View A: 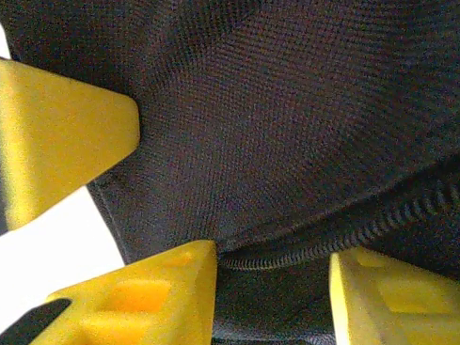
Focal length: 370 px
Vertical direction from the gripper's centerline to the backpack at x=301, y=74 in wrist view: up
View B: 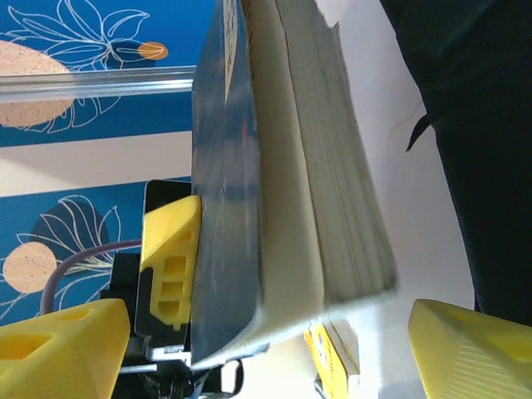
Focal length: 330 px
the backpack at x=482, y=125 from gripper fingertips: 16.4cm
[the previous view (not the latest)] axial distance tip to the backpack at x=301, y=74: 0.6cm
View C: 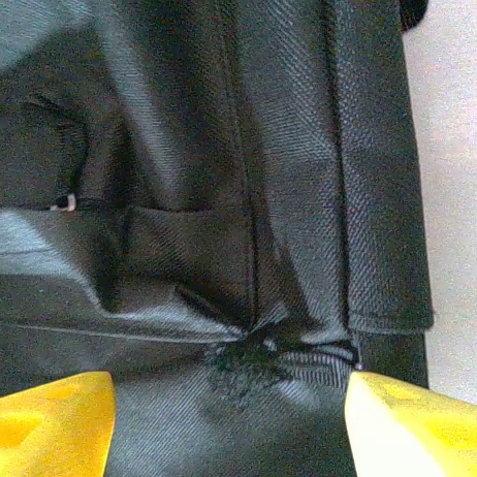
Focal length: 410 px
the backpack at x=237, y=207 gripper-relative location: 0.2cm right, then 2.4cm up, then 5.8cm forward
